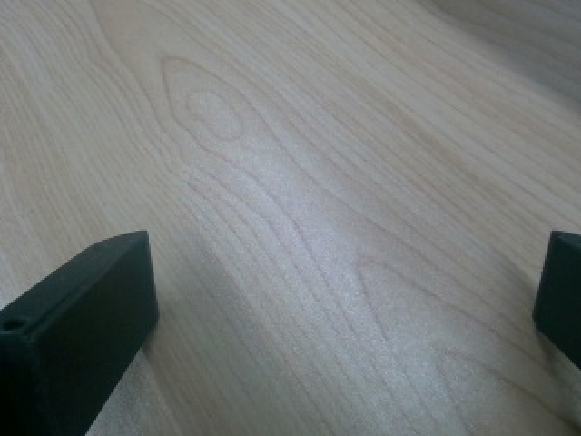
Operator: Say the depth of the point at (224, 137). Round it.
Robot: 5in
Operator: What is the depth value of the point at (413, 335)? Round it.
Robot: 4in
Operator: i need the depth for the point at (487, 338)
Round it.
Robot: 4in
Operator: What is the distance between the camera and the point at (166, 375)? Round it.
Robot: 3in
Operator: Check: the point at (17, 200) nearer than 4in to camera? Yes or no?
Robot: no
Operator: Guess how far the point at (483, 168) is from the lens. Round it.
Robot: 5in
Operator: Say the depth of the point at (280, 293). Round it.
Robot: 4in
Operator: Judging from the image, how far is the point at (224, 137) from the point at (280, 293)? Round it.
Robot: 2in
